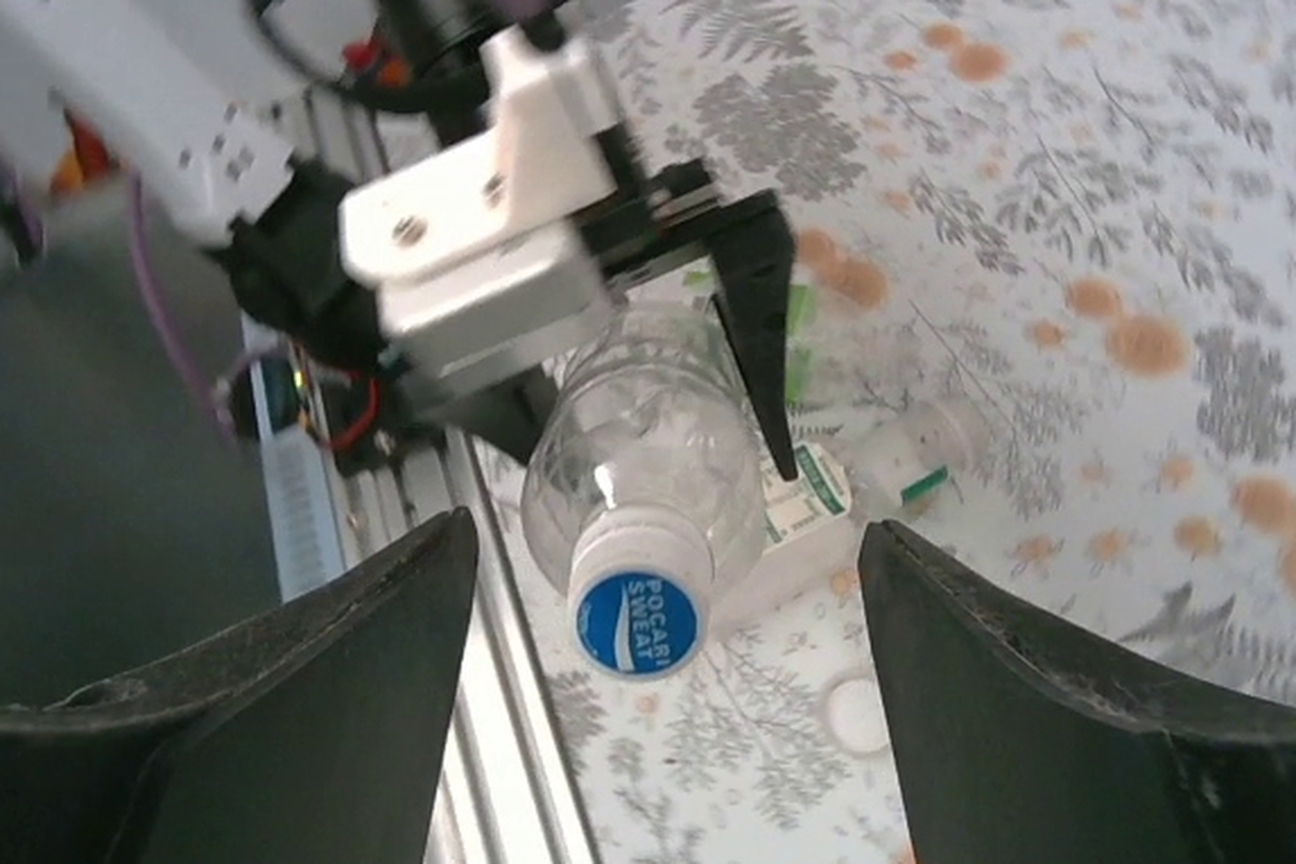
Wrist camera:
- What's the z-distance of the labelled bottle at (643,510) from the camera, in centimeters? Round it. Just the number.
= 19
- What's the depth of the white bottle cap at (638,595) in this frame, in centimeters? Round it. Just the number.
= 18
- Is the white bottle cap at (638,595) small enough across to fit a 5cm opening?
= Yep.
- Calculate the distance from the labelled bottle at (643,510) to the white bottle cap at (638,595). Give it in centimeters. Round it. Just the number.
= 2
